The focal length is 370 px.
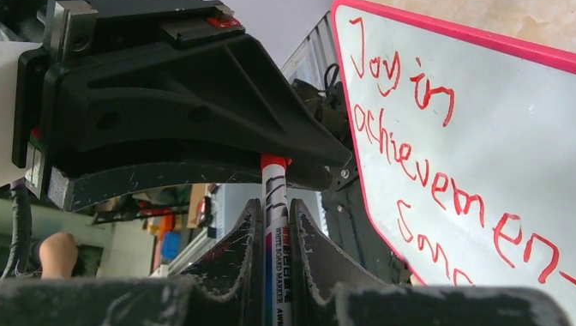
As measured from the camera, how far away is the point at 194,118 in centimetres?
13.7

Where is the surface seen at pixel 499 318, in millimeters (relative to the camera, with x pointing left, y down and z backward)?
(-18, 14, -32)

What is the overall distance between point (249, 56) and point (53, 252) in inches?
34.93

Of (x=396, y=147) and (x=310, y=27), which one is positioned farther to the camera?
(x=310, y=27)

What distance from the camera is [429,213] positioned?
12.06 inches

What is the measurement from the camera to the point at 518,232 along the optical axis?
0.693 ft

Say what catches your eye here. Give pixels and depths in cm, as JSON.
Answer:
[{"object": "board", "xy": [528, 143], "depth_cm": 17.7}]

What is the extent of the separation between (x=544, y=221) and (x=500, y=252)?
5.6 cm

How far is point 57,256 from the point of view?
849 mm

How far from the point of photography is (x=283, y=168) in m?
0.159

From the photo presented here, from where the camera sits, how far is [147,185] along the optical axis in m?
0.153

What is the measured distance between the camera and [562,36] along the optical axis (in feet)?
1.189

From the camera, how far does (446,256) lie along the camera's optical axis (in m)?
0.310

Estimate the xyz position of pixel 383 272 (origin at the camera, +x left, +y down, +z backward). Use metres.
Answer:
(-0.121, 0.138, -0.472)

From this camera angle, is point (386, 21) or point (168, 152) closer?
point (168, 152)

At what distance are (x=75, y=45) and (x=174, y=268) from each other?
1029 mm

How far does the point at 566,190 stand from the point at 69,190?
207 mm

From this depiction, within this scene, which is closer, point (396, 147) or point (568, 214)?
point (568, 214)
